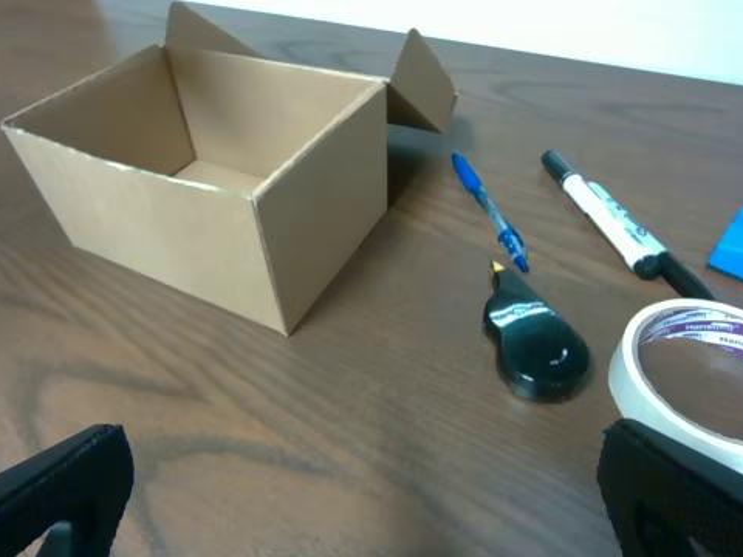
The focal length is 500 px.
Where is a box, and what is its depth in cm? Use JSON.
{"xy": [203, 155], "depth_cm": 43.5}
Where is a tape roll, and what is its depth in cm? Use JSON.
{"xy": [715, 324], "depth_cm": 26.5}
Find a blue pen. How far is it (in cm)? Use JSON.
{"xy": [510, 239], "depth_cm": 33.2}
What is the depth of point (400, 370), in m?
0.27
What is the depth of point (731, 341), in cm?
26.6
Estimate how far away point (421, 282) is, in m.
0.32
